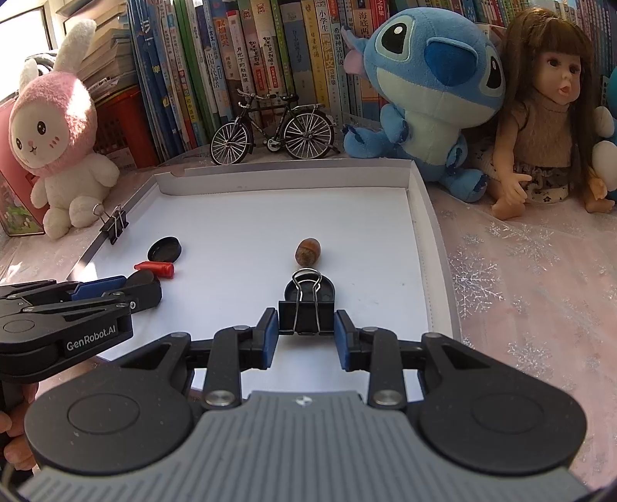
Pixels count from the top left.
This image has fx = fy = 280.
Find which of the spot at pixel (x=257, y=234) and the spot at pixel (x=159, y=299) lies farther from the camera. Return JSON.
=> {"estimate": "spot at pixel (x=257, y=234)"}
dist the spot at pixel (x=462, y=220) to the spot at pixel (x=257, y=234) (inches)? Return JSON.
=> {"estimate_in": 7.4}
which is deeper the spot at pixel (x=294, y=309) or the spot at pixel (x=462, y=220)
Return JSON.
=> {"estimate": "spot at pixel (x=462, y=220)"}
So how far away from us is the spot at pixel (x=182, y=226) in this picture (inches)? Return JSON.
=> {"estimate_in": 10.9}
